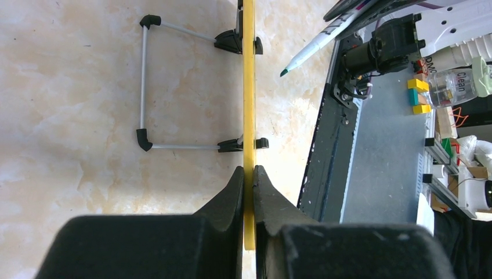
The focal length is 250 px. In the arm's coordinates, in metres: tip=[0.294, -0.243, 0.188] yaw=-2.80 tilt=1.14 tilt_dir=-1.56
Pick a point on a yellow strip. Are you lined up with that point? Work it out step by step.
Yellow strip: at (250, 165)
Where the gripper would land, going straight down: (162, 176)
Gap right in the image ≈ -0.008 m, ignoring height (the point only appears right of the landing spot because of the viewpoint)
Gap up in the image ≈ 0.003 m
Image right, in the arm's axes = (cos(yaw), sin(yaw)) = (cos(-2.80), sin(-2.80)) = (-0.942, -0.335)
Image up, in the arm's axes = (-sin(yaw), cos(yaw)) = (0.335, -0.942)
Move = gap right × image right + gap up × image up = -0.008 × (-0.942, -0.335) + 0.003 × (0.335, -0.942) = (0.009, 0.000) m
Target = tip + move = (0.294, -0.243) + (0.009, 0.000) = (0.303, -0.243) m
Distance to move = √(0.009² + 0.000²) = 0.009 m
Lined up (within 0.02 m)? 0.009 < 0.02, so yes
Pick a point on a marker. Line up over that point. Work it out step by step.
Marker: at (340, 23)
Where the gripper would land, going straight down: (162, 176)
Gap right in the image ≈ 0.064 m
Gap up in the image ≈ 0.110 m
Image right, in the arm's axes = (cos(yaw), sin(yaw)) = (cos(-2.80), sin(-2.80)) = (-0.942, -0.335)
Image up, in the arm's axes = (-sin(yaw), cos(yaw)) = (0.335, -0.942)
Move = gap right × image right + gap up × image up = 0.064 × (-0.942, -0.335) + 0.110 × (0.335, -0.942) = (-0.023, -0.125) m
Target = tip + move = (0.294, -0.243) + (-0.023, -0.125) = (0.271, -0.368) m
Distance to move = √((-0.023)² + (-0.125)²) = 0.127 m
Lined up before moving (within 0.02 m)? 0.127 ≥ 0.02, so no
